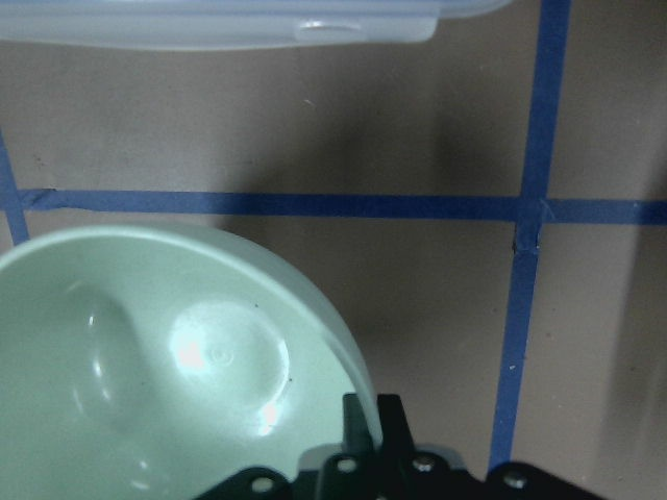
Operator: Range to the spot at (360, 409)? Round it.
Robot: roughly 14 centimeters
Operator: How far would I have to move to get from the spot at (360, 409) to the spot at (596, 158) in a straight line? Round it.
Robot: roughly 13 centimeters
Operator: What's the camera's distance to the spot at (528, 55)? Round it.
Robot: roughly 18 centimeters
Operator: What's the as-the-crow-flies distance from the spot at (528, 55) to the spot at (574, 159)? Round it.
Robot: roughly 4 centimeters
